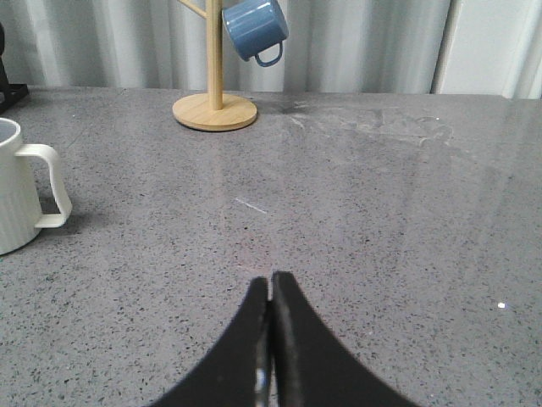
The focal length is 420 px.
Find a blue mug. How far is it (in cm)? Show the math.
Location: (255, 23)
Edges: (233, 43), (285, 21)
Span in pixels = sqrt((285 - 233)^2 + (43 - 21)^2) = 56 px
True span: about 7.4 cm
Distance from the camera = focal length * true span / span in pixels = 420 * 7.4 / 56 = 55.5 cm
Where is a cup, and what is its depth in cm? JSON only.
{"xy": [23, 220], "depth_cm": 35.2}
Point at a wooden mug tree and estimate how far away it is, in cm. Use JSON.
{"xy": [213, 110], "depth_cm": 61.7}
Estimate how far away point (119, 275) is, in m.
0.336
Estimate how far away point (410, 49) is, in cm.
73.0
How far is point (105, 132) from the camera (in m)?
0.571
